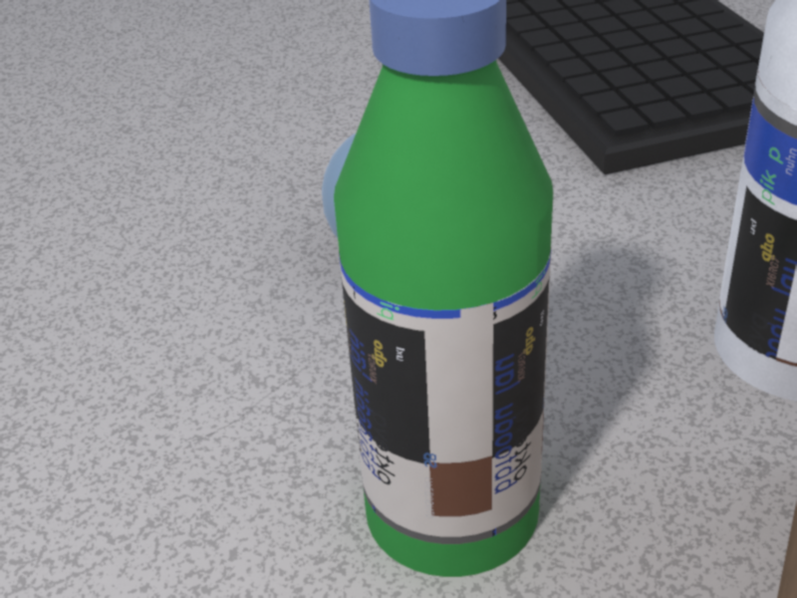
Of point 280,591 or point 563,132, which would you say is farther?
point 563,132

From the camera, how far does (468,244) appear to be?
24.8cm

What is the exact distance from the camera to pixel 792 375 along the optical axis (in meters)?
0.364

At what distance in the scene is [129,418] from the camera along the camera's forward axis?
1.246ft

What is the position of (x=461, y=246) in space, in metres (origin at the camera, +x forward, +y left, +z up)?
(0.247, -0.014, 0.012)

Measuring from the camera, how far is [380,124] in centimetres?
24.7

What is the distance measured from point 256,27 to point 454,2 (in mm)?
425

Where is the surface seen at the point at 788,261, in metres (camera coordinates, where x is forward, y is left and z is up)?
(0.341, -0.122, 0.012)

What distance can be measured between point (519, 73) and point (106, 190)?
0.215 metres

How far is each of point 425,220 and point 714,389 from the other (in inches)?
6.83

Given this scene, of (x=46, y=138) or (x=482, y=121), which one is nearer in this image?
(x=482, y=121)

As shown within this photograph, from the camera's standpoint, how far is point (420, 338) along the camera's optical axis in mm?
264

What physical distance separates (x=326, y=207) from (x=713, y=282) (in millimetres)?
154

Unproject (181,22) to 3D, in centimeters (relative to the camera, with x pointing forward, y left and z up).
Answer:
(64.6, 12.9, 16.4)

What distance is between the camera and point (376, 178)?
250 millimetres

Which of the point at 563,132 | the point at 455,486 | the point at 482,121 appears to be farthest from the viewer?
the point at 563,132

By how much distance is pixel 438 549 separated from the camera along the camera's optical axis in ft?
1.025

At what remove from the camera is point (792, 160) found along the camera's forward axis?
1.061 ft

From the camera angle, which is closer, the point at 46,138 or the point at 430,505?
the point at 430,505

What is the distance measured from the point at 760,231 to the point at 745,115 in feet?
0.558

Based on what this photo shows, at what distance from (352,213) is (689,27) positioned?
370mm

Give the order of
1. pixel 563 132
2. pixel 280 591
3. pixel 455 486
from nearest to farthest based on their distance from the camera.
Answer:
pixel 455 486 → pixel 280 591 → pixel 563 132

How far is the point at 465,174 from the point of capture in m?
0.243
